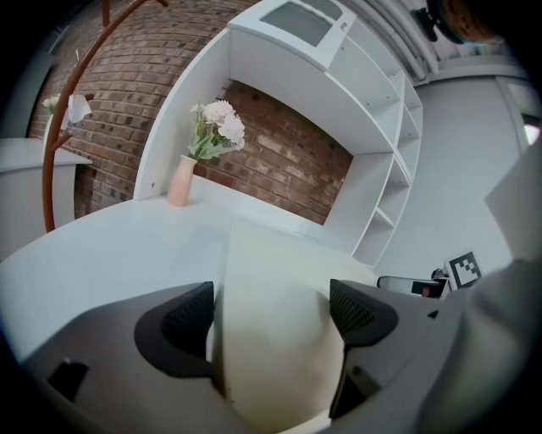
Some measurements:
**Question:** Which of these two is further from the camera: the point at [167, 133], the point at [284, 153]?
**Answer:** point at [284, 153]

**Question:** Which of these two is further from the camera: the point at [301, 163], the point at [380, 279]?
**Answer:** point at [301, 163]

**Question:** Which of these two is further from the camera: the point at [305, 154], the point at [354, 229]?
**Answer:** point at [305, 154]

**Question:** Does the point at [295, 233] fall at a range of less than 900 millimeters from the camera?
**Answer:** Yes

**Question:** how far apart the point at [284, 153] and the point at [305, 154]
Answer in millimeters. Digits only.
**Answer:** 114

